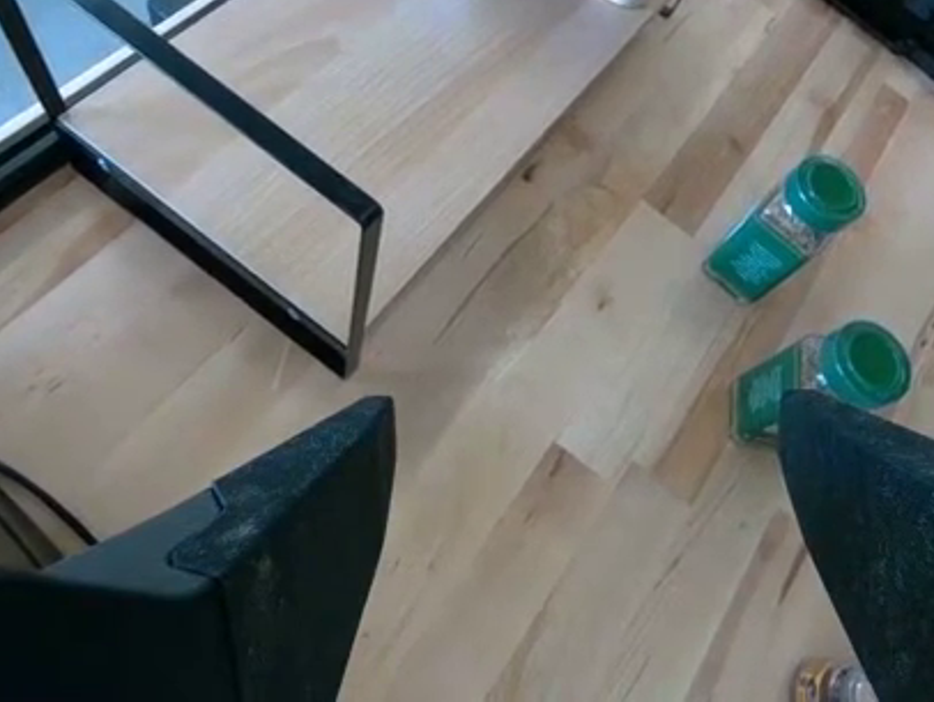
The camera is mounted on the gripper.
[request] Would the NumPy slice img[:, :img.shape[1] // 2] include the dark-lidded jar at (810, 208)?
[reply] no
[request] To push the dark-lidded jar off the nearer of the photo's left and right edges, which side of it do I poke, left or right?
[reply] left
